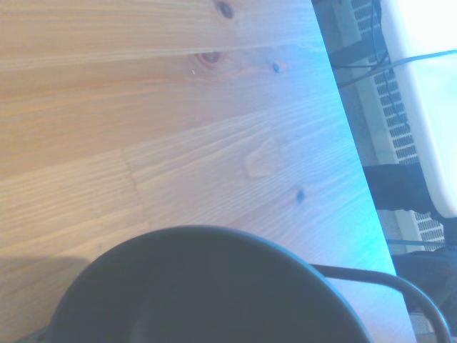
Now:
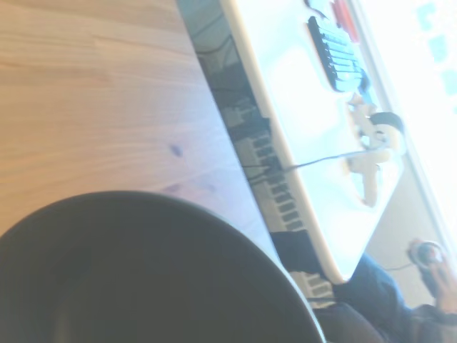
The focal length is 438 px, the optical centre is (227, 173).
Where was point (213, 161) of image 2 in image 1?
[281, 33]
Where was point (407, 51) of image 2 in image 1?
out of view
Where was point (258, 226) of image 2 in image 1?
[344, 129]
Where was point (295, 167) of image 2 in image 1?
[408, 60]
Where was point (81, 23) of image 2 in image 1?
out of view
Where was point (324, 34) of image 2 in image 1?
out of view
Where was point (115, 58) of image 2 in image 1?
out of view
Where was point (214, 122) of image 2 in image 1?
out of view
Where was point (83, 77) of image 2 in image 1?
out of view
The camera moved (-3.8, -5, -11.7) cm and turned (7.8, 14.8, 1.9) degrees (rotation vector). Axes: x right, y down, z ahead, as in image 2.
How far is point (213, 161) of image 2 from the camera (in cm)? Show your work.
Same point in image 1: (281, 33)
Lens distortion: small
Corrected for the turn = (281, 33) rotated by (-7.8, -14.8, -1.9) degrees = (164, 97)
Disparity in y = 97 - 161 = -64 px
Pixels from centre = 97 - 173 = -76 px
Depth = (focal length * move down - pixels from centre * move ahead) / disparity = (438 * (-5) - (-76) * (-11.7)) / (-64) = (-2190 - 889.2) / (-64) = -3079.2 / (-64) = 48.1 cm
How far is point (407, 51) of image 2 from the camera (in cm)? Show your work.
Same point in image 1: out of view, so can't triangulate
Depth by eye ~ 162.5 cm
